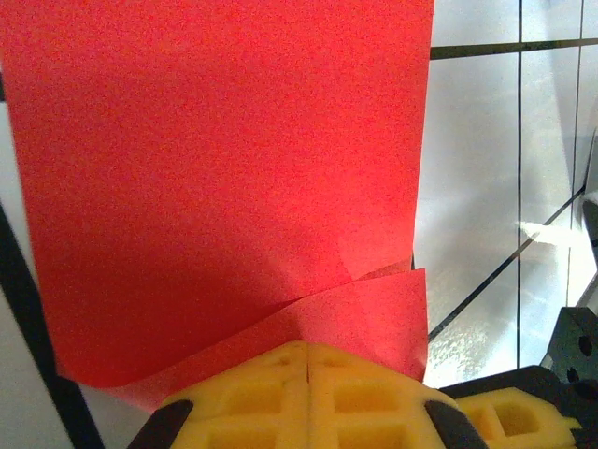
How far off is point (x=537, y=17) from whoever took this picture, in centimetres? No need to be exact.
18
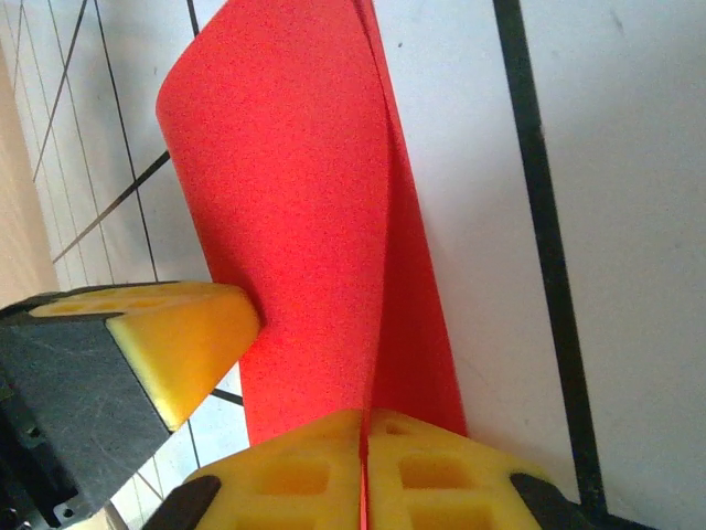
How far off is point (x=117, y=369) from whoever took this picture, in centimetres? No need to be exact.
11
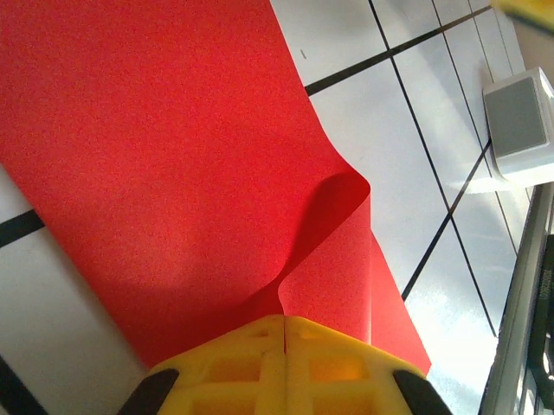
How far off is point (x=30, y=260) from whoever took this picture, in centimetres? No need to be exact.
7
